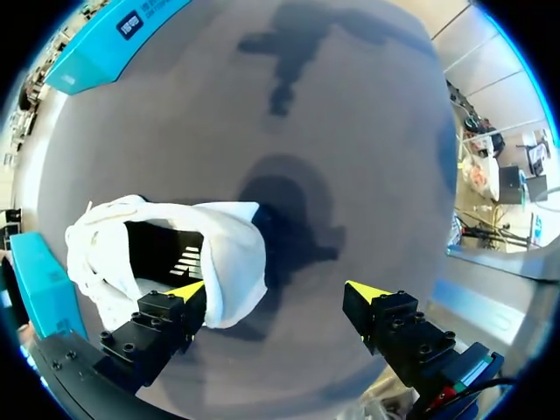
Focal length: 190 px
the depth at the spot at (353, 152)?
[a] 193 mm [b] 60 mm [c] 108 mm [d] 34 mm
[a] 193 mm
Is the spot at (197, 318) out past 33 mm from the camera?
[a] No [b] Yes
[b] Yes
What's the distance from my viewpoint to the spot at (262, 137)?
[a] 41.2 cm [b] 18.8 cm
[b] 18.8 cm
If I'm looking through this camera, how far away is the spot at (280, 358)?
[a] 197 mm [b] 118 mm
[a] 197 mm
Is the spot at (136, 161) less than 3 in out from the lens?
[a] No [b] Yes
[a] No
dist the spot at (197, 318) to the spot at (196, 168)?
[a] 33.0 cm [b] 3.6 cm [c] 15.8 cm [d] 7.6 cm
[c] 15.8 cm
